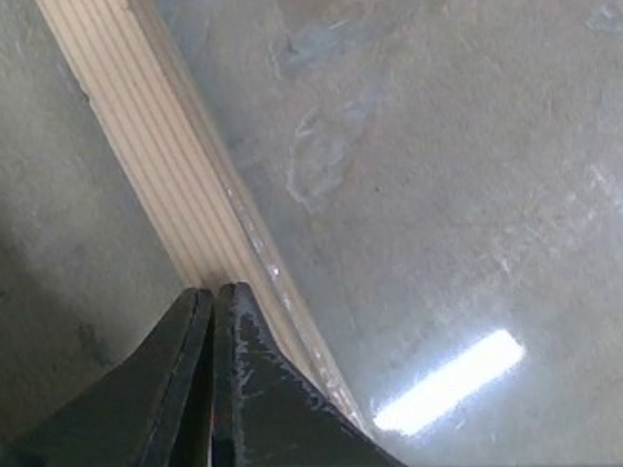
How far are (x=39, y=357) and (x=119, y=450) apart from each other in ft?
0.323

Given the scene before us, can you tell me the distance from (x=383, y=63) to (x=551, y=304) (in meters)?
0.066

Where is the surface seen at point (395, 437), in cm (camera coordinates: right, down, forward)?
(1.8, 4.4, 18.6)

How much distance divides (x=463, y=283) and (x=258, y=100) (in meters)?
0.060

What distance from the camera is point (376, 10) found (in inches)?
6.57

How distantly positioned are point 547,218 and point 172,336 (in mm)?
100

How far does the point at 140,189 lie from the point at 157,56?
24mm

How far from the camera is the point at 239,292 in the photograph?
5.46 inches

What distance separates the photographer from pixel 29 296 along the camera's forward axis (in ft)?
0.540

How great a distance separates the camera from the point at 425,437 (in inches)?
7.37

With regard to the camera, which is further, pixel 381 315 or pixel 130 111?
pixel 381 315

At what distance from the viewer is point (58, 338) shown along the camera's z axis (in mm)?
167

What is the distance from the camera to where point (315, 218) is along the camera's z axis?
173 millimetres

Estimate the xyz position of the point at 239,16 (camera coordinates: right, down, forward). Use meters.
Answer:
(-0.015, -0.044, 0.162)

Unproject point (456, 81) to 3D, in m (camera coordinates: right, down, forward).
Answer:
(0.030, -0.032, 0.173)

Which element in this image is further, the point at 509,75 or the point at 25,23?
the point at 509,75

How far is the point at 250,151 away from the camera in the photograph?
0.168m

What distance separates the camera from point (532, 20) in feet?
0.570

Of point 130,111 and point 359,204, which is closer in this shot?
point 130,111

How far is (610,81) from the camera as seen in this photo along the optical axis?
180 millimetres

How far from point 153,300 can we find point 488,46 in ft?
0.289
